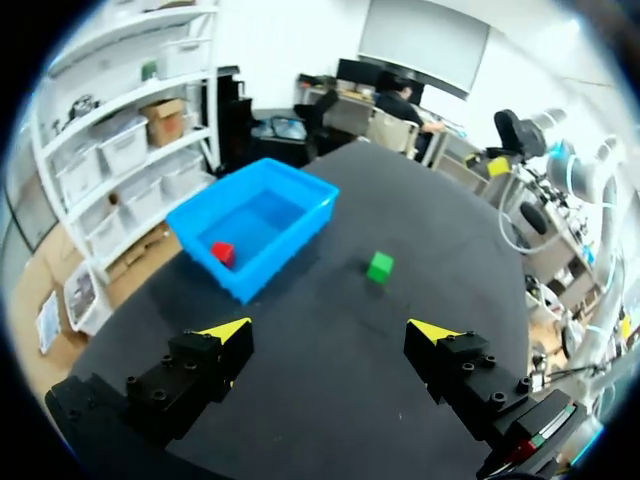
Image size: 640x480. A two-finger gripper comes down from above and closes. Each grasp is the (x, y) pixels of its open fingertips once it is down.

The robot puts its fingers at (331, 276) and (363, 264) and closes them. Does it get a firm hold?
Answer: No

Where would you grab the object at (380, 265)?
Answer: [[363, 263], [392, 277]]

